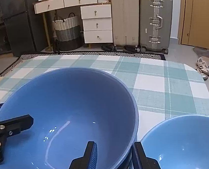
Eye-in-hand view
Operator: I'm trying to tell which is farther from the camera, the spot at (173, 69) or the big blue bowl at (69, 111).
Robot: The spot at (173, 69).
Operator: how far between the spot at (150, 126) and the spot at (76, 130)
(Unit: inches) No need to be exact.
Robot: 6in.
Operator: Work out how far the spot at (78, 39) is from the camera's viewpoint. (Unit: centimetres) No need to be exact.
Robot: 225cm.
